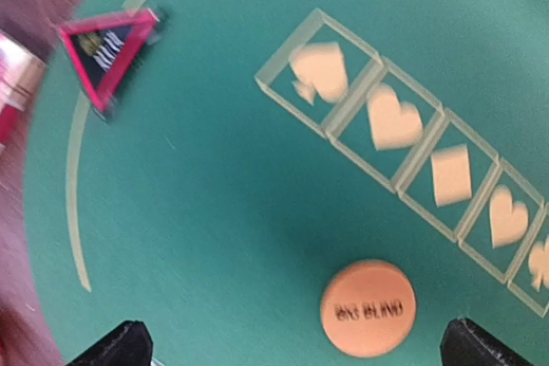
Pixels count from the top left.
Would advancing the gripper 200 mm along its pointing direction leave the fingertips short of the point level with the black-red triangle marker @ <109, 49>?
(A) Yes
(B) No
B
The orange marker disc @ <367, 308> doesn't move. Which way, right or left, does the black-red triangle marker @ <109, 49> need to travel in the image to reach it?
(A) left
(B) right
B
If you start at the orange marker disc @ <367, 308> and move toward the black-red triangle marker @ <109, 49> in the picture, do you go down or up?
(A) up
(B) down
A
